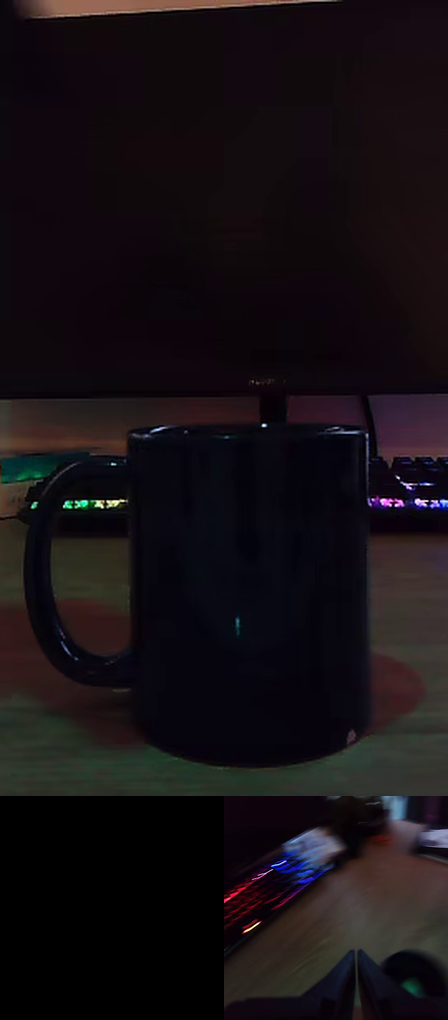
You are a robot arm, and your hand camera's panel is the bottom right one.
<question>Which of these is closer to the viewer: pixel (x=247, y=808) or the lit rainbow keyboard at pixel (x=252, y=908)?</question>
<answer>pixel (x=247, y=808)</answer>
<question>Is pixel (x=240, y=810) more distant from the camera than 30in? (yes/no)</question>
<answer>No.</answer>
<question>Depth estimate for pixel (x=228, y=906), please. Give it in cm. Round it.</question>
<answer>44</answer>
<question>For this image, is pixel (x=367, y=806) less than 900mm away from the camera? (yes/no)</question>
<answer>Yes.</answer>
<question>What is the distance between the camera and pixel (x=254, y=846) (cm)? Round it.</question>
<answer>40</answer>
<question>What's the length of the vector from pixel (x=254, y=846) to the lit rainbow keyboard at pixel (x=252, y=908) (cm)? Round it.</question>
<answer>12</answer>
